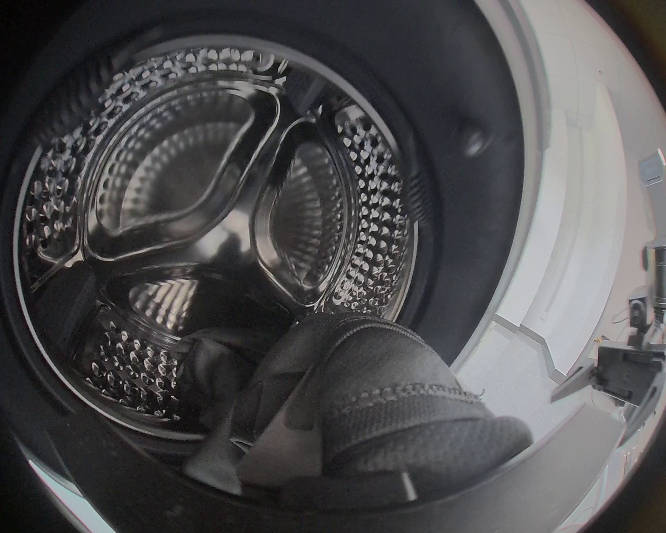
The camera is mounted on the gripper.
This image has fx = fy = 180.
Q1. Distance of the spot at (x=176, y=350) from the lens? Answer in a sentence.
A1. The camera sees the spot at (x=176, y=350) at a depth of 17.1 centimeters.

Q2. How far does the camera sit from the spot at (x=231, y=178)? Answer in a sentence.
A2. The distance from the camera to the spot at (x=231, y=178) comes out to 21.9 centimeters.

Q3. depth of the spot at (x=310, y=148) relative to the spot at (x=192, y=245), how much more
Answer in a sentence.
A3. The additional distance from the camera to the spot at (x=310, y=148), beyond the spot at (x=192, y=245), is 5.9 centimeters.

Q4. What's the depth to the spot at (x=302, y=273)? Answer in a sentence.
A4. From the lens, the spot at (x=302, y=273) is about 37.3 centimeters away.

